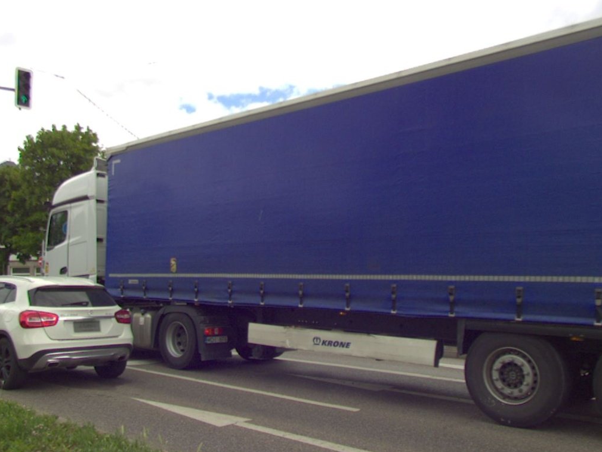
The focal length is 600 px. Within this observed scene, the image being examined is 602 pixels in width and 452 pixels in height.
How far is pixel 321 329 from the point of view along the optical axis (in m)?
8.44

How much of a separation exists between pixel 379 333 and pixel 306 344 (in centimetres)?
105

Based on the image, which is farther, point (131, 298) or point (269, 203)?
point (269, 203)

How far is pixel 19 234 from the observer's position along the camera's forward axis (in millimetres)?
37291

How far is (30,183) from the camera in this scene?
1382 inches

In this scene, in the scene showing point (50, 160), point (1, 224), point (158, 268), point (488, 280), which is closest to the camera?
point (488, 280)

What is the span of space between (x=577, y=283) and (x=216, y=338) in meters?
5.67

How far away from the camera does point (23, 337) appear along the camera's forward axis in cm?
716

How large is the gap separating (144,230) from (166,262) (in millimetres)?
895

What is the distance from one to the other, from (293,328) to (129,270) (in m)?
4.00

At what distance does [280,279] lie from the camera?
836cm

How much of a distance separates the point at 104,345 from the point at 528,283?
4.82 m

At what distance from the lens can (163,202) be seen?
10243mm

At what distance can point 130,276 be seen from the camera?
11571 mm

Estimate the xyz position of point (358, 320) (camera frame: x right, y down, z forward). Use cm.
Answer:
(76, 125, 802)

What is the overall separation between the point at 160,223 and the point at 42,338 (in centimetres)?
373

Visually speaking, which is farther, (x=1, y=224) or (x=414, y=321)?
(x=1, y=224)

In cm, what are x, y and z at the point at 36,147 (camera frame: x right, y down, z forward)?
(-1752, -509, 3883)

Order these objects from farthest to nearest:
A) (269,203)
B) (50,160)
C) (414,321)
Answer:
(50,160), (269,203), (414,321)

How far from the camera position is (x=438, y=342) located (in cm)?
703

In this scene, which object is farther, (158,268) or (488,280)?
(158,268)

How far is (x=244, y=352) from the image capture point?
29.7 feet

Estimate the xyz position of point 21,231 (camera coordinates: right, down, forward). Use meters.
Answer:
(-19.09, 0.33, 39.62)
